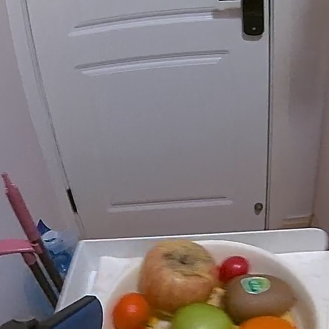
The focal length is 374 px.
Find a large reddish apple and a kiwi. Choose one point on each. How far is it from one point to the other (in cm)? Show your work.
Large reddish apple: at (177, 271), depth ≈ 31.3 cm
Kiwi: at (260, 295), depth ≈ 32.1 cm
Gap across the image ≈ 7.4 cm
Depth gap = 32.1 − 31.3 = 0.8 cm
Straight-line distance = √(gap across the image² + depth gap²) = √(7.4² + 0.8²) = 7.4 cm
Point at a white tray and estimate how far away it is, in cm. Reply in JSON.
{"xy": [82, 263], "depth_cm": 37.9}
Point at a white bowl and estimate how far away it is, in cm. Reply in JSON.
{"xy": [306, 299], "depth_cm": 33.1}
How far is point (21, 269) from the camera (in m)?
1.074
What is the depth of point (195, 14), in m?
1.016
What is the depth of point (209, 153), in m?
1.314
